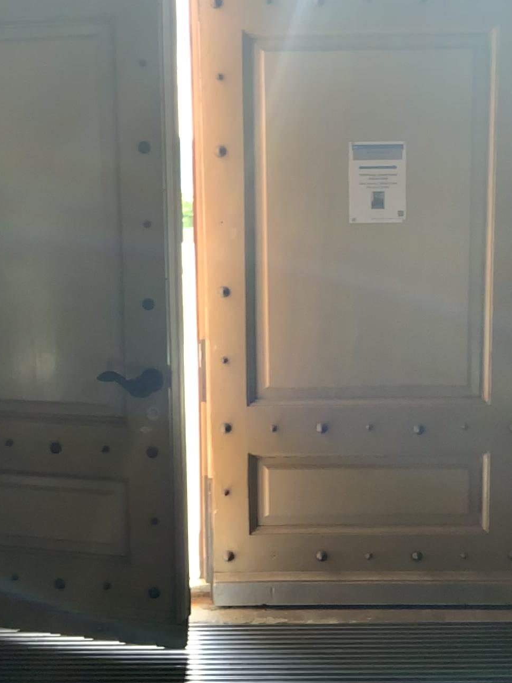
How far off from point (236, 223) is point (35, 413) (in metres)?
1.00

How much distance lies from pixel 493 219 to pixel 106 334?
146cm

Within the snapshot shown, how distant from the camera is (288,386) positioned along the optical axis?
127 inches

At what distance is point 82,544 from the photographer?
10.3 feet

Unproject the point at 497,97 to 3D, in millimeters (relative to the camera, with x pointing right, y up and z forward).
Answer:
(874, 883, 2979)

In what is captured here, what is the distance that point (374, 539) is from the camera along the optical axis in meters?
3.30

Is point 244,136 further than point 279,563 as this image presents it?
No

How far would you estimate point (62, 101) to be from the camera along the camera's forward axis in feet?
9.37

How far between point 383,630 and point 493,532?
22.5 inches

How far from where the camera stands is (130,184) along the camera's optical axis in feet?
9.27

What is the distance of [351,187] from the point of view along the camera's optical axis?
3.08m

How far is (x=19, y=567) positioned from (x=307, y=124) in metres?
1.93

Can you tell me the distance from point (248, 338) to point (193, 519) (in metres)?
0.78

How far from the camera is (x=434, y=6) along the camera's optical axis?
2947mm

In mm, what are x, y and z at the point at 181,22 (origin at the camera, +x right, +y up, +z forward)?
(-271, 1156, 3021)

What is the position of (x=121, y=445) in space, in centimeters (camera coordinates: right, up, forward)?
(-46, -36, 299)

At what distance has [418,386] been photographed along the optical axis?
10.5 feet

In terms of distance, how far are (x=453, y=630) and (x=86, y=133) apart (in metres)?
2.19

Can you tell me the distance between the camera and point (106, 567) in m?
3.11
